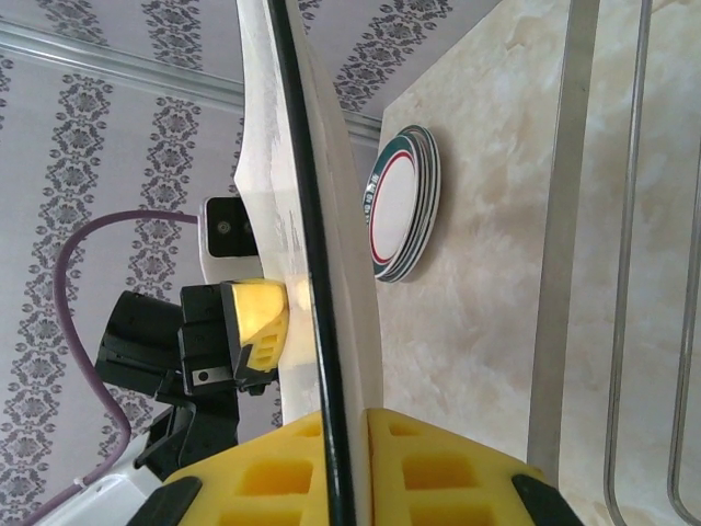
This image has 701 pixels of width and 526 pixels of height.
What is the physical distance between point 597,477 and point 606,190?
18.0 cm

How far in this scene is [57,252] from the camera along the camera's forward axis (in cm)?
65.5

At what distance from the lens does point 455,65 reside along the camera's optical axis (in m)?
0.513

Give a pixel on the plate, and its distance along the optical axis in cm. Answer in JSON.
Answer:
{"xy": [313, 251], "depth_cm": 6.8}

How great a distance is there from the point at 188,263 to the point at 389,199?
14.22 inches

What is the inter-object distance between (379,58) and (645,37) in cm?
37.1

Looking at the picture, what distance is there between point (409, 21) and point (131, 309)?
0.428 meters

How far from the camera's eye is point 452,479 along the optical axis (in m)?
0.069

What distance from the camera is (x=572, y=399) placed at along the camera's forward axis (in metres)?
0.284

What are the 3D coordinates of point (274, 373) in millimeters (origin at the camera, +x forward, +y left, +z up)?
(257, 46, -63)

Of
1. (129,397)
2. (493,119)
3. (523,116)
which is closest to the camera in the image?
(523,116)

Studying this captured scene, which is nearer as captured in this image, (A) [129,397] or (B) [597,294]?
(B) [597,294]

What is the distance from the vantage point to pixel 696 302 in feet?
0.719

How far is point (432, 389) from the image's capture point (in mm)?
457

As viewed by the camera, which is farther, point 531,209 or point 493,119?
point 493,119

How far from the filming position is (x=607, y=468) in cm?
25.1

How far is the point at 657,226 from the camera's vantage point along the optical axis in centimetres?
24.4

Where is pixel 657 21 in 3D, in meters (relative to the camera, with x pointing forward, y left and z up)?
(0.264, -0.190, 0.152)
